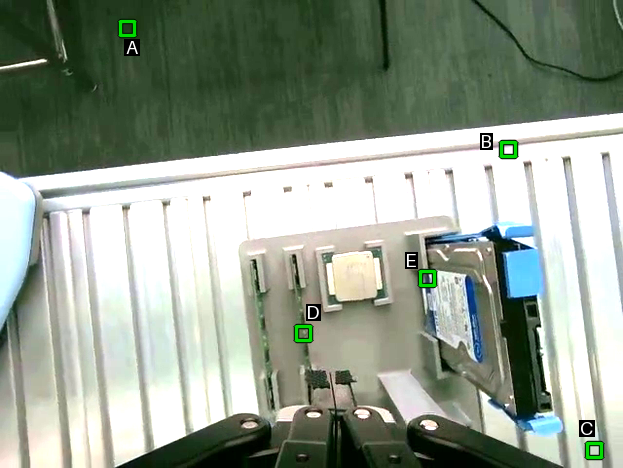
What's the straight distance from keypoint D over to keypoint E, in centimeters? 12.4 centimetres
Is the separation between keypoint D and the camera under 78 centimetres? Yes
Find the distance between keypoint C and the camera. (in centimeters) 37.0 centimetres
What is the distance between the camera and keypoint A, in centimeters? 123.0 centimetres
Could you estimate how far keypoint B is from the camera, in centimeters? 37.9 centimetres
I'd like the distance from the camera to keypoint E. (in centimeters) 33.9 centimetres
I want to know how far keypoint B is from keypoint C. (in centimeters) 30.5 centimetres
